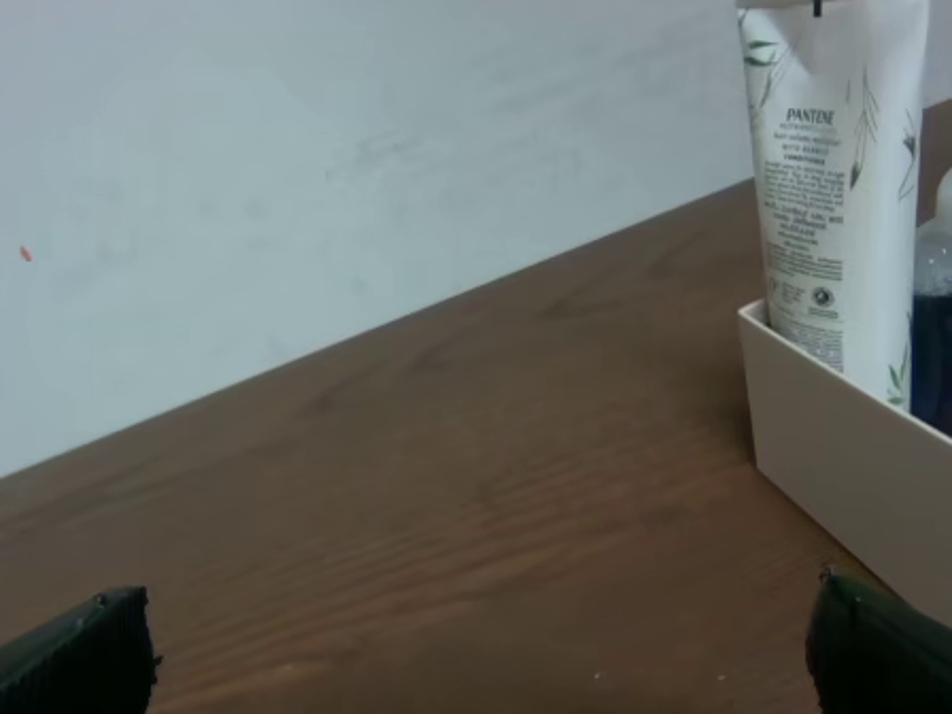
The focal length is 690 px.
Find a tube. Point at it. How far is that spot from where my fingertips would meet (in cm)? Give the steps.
Where the fingertips would meet: at (459, 617), depth ~ 9.5 cm
Tube: at (831, 41), depth ~ 21.5 cm
Forward = object depth - fingertip depth = 21.5 - 9.5 = 12.0 cm
Right of the fingertips ~ 11.6 cm
Down from the fingertips ~ -13.8 cm
Total distance = sqrt(forward**2 + right**2 + down**2) = sqrt(12.0**2 + 11.6**2 + (-13.8)**2) = 21.7 cm
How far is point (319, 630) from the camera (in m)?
0.345
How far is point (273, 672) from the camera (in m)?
0.332
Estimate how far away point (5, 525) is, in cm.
53.5
